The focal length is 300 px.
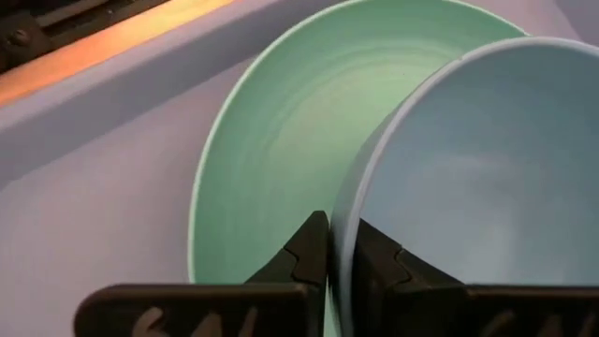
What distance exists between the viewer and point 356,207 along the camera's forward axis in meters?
0.079

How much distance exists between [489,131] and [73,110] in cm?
17.9

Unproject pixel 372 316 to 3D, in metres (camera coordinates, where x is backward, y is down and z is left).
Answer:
(-0.068, 0.033, -0.016)

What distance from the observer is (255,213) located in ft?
0.478

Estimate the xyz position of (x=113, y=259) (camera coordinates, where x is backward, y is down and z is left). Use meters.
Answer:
(-0.138, 0.041, 0.086)

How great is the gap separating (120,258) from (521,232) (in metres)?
0.182

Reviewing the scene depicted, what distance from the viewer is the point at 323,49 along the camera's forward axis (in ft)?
0.521

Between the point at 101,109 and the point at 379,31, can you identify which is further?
the point at 379,31

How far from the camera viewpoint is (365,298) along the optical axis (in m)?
0.072

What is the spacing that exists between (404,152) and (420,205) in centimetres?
2.5

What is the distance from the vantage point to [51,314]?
129 mm

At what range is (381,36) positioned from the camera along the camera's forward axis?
0.551ft

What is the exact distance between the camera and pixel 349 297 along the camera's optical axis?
0.079 meters

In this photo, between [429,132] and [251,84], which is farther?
[251,84]

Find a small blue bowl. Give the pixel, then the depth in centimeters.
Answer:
(477, 168), 13.1 centimeters

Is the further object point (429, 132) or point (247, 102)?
point (247, 102)

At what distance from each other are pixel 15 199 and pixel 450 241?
0.193m

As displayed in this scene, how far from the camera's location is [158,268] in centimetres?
14.2
